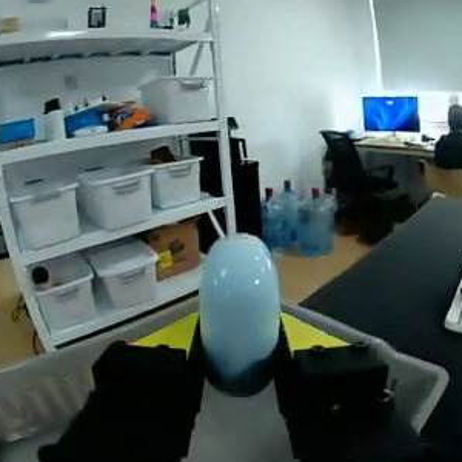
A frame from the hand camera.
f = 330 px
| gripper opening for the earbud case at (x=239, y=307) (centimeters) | 2.5 |
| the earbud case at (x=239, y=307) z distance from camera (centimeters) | 8.9 |
